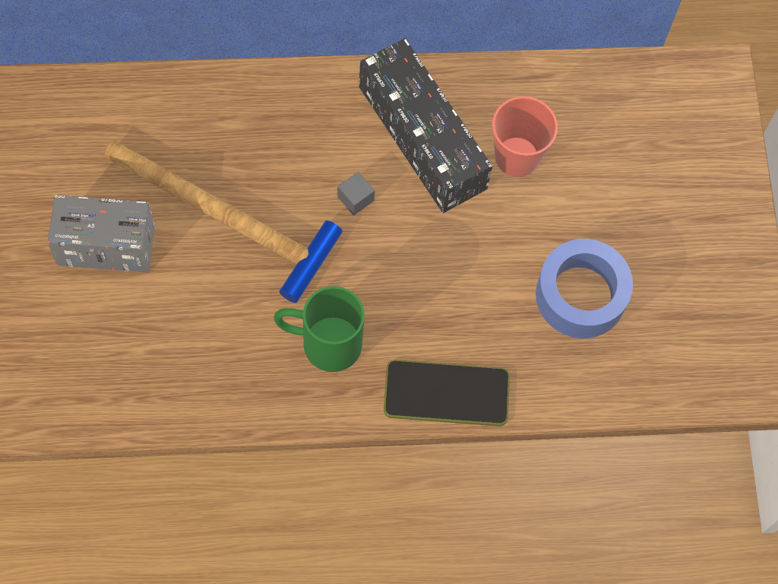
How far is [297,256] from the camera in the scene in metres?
2.046

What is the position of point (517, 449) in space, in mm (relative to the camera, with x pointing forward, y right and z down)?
(2617, 206, 250)

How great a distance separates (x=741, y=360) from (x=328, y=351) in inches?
20.51

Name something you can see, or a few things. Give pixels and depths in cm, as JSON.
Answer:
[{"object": "phone", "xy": [447, 392], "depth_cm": 200.7}, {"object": "block", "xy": [355, 193], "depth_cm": 206.9}]

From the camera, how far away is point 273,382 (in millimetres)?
2011

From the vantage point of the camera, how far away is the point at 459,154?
2.052m

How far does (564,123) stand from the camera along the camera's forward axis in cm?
215.4

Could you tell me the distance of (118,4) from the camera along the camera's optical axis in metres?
2.544

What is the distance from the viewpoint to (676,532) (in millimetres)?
2579

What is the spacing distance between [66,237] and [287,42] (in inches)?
31.87

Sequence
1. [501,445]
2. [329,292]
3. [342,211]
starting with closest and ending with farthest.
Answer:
[329,292] < [342,211] < [501,445]

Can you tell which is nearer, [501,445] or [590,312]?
[590,312]

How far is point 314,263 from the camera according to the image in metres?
2.043

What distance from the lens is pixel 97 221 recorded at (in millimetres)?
1993

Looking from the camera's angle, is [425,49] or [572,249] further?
[425,49]

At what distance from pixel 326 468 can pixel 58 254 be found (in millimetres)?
729

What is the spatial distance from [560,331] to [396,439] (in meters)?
0.248

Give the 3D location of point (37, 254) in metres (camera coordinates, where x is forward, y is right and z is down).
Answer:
(2.058, -0.441, -0.047)
